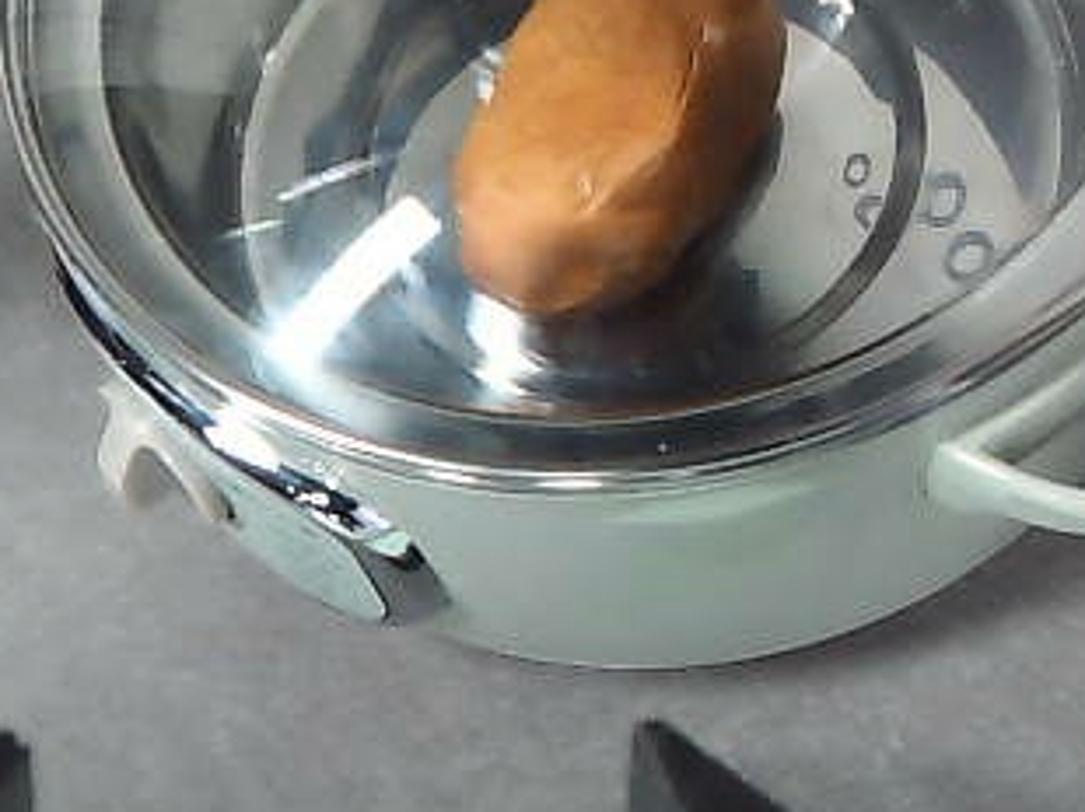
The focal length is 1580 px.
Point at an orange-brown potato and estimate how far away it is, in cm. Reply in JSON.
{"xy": [617, 134], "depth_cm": 32.0}
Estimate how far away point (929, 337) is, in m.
0.256
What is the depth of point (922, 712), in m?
0.360
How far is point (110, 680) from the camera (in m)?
0.412
